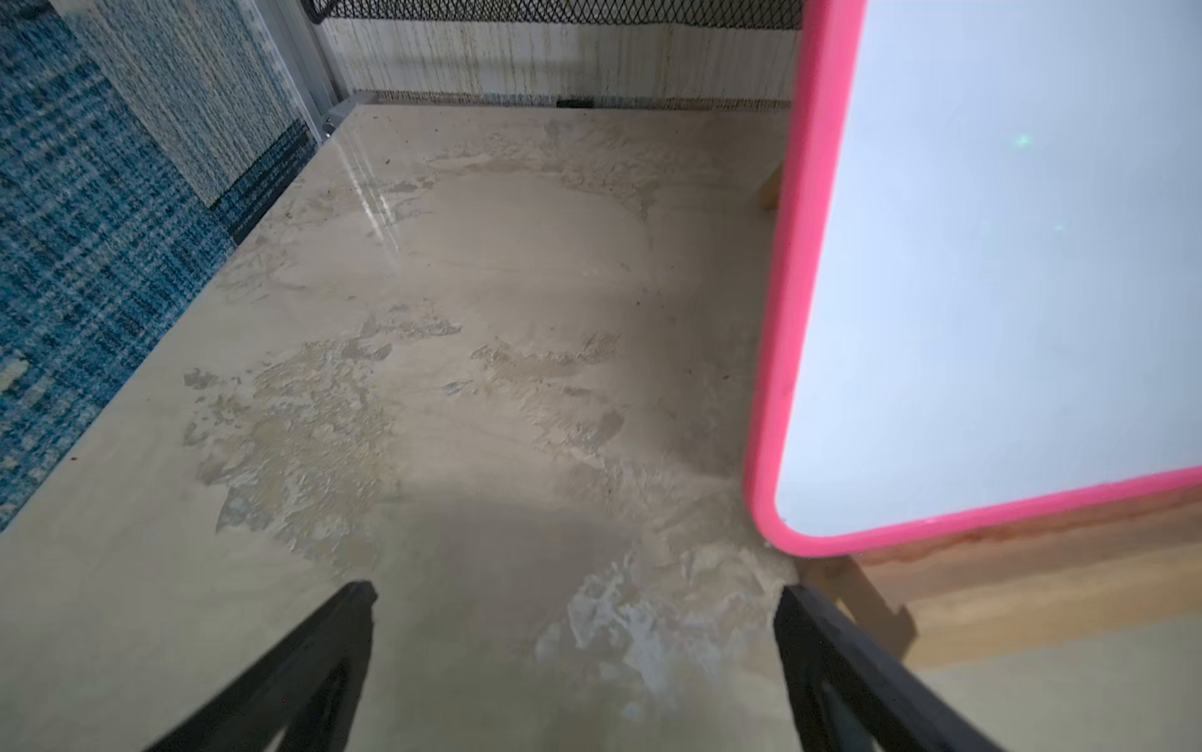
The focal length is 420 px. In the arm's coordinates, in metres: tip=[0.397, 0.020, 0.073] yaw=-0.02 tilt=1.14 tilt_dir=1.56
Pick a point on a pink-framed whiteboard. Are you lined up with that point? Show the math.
Pink-framed whiteboard: pixel (976, 292)
Going straight down, the gripper lands at: (588, 643)
Gap right in the image ≈ 0.076 m
Gap up in the image ≈ 0.041 m
Image right, in the arm's axes = (cos(yaw), sin(yaw)) = (cos(-0.02), sin(-0.02)) = (1.000, -0.020)
Image up, in the arm's axes = (-sin(yaw), cos(yaw)) = (0.020, 1.000)
Move = gap right × image right + gap up × image up = 0.076 × (1.000, -0.020) + 0.041 × (0.020, 1.000) = (0.077, 0.039) m
New position = tip + move = (0.397, 0.020) + (0.077, 0.039) = (0.474, 0.059) m
Length of the move = √(0.077² + 0.039²) = 0.086 m
Lined up (within 0.02 m)? 0.086 ≥ 0.02, so no
